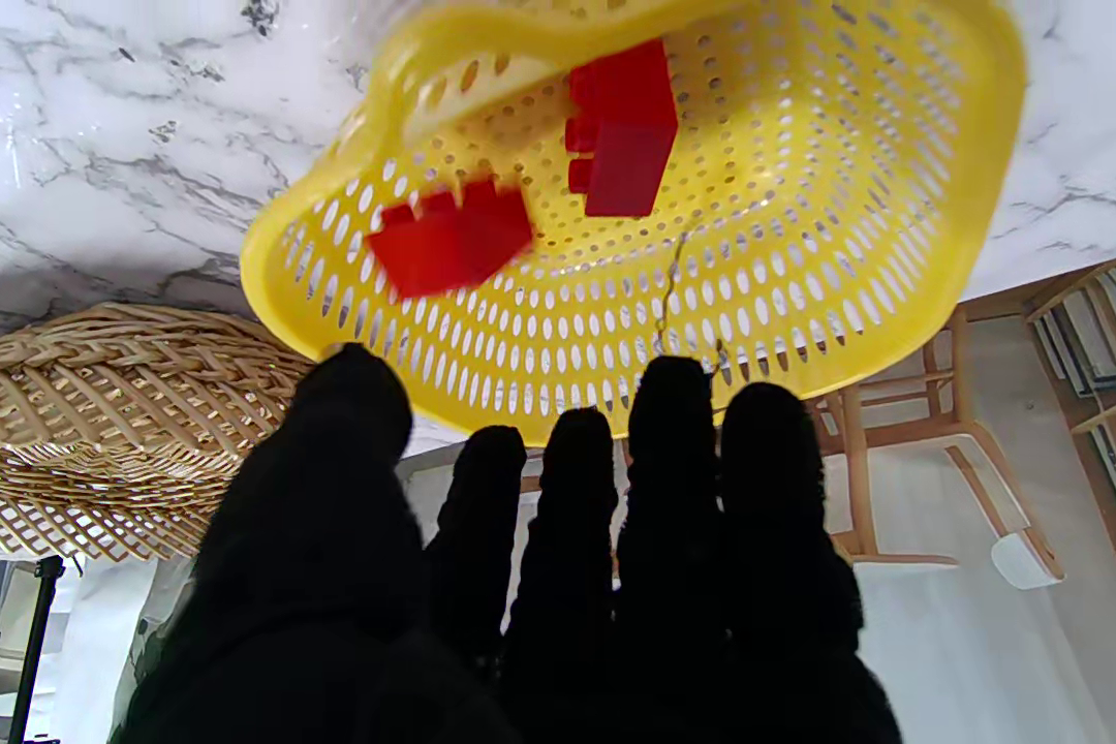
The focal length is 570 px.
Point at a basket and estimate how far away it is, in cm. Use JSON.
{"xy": [823, 208], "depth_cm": 18.6}
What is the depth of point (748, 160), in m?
0.19
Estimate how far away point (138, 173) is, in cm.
18.1
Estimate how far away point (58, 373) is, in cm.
21.2
